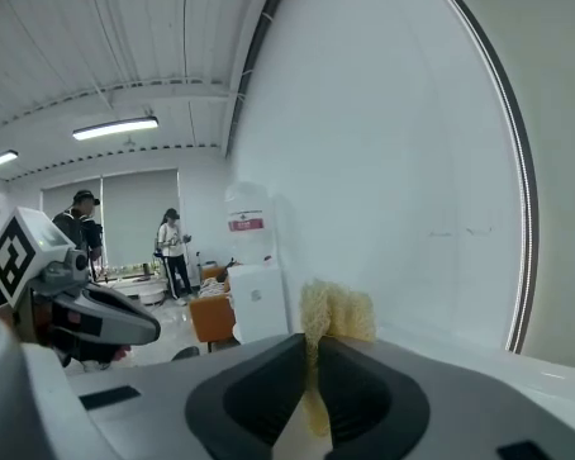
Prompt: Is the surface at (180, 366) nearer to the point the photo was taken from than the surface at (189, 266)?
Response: Yes.

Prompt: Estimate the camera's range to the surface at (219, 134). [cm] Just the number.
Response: 330.9

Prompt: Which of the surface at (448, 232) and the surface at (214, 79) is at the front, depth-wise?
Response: surface at (448, 232)

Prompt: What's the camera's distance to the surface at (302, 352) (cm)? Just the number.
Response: 9.6

